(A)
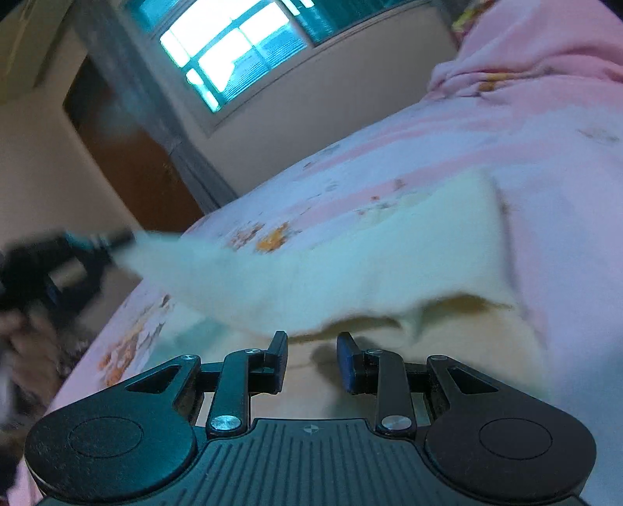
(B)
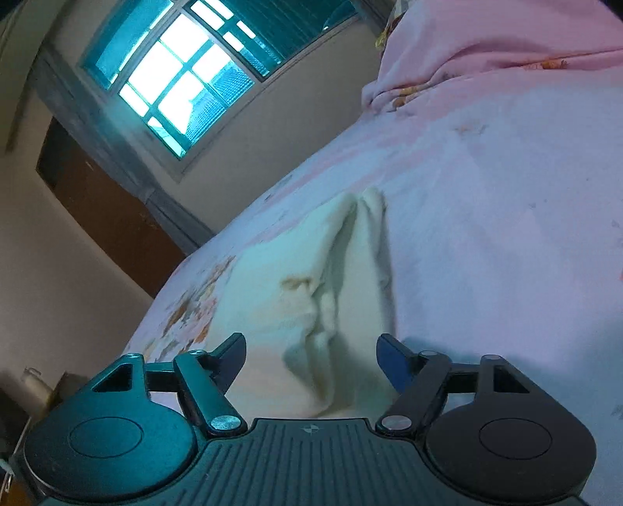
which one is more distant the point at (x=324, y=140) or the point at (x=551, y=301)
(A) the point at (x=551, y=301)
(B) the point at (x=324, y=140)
B

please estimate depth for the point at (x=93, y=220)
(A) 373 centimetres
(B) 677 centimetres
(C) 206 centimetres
C

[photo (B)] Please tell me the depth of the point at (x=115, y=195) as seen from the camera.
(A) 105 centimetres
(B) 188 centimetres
B

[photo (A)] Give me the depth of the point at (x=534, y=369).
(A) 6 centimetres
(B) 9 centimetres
B

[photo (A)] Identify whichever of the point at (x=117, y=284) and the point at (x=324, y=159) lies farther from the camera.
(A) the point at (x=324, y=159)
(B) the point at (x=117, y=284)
B

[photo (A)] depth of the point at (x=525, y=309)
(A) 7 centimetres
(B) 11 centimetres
B

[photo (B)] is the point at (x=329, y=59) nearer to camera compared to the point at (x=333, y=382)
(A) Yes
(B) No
B

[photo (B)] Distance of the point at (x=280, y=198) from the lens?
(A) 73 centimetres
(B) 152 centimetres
A

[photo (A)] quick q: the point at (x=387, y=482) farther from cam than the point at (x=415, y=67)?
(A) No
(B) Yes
A

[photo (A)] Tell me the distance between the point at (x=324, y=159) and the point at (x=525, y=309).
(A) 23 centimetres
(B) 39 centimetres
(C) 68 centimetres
C

